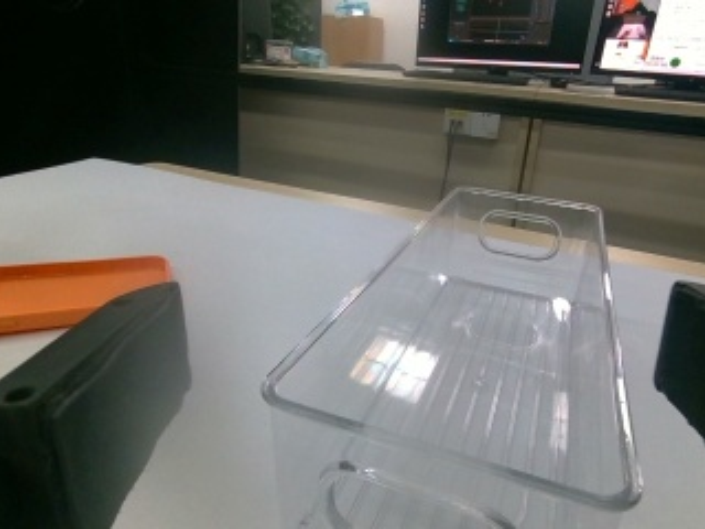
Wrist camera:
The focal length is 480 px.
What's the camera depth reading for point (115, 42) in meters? 1.44 m
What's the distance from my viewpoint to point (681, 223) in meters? 1.33 m
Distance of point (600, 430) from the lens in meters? 0.15 m
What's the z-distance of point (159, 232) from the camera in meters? 0.44 m
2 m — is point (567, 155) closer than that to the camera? yep
